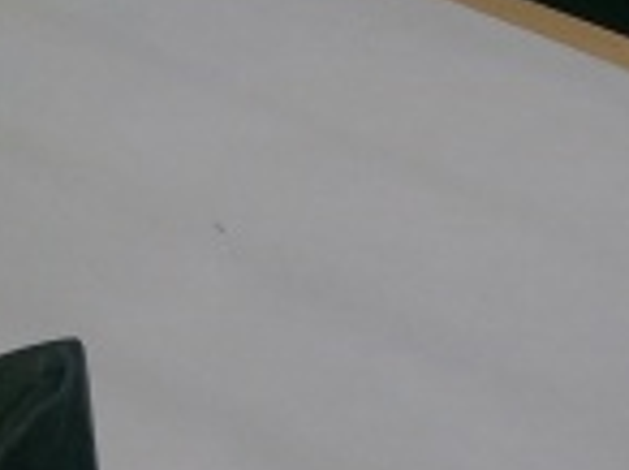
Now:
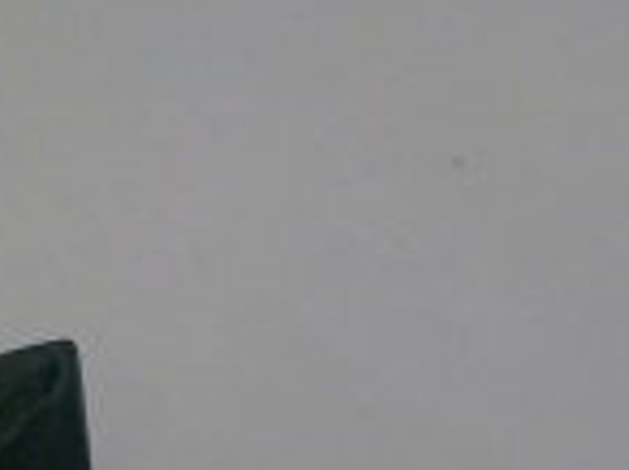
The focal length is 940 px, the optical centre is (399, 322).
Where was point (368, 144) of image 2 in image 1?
[131, 220]
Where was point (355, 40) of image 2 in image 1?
[124, 123]
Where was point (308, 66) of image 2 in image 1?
[74, 153]
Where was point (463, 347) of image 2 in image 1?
[214, 400]
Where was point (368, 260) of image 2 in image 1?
[123, 331]
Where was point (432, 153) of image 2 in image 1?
[196, 221]
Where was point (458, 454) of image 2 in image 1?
out of view
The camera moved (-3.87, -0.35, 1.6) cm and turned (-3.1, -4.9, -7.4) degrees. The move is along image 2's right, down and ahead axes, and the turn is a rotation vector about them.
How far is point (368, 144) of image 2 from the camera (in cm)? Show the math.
In image 1: (131, 220)
Lens distortion: small
Corrected for the turn = (131, 220) rotated by (3.1, 4.9, 7.4) degrees = (232, 143)
Shift in x = 232 - 368 = -136 px
Pixels from centre = 232 - 399 = -167 px
Depth = (focal length * move right - pixels from centre * move ahead) / shift = (940 * (-3.87) - (-167) * 1.6) / (-136) = (-3637.8 - (-267.2)) / (-136) = -3370.6 / (-136) = 24.8 cm
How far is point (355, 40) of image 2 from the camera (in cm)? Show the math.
In image 1: (124, 123)
Lens distortion: small
Corrected for the turn = (124, 123) rotated by (3.1, 4.9, 7.4) degrees = (237, 45)
Shift in x = 237 - 355 = -118 px
Pixels from centre = 237 - 399 = -162 px
Depth = (focal length * move right - pixels from centre * move ahead) / shift = (940 * (-3.87) - (-162) * 1.6) / (-118) = (-3637.8 - (-259.2)) / (-118) = -3378.6 / (-118) = 28.6 cm
